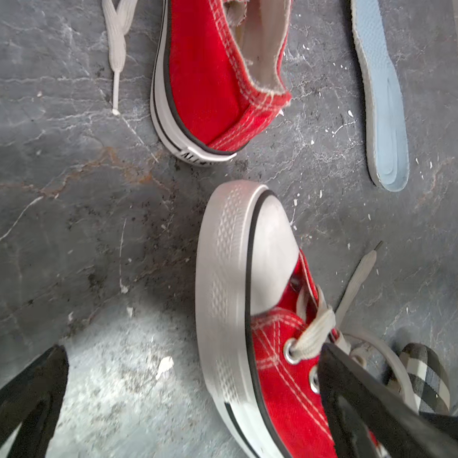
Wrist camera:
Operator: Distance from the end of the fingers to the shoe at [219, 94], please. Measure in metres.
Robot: Approximately 0.105 metres
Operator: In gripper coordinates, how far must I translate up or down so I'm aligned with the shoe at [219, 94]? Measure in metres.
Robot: 0.083 metres up
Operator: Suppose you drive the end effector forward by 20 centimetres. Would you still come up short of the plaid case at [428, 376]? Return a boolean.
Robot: False
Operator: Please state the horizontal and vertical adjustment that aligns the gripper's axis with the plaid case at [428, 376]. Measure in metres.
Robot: 0.233 metres to the right / 0.156 metres down
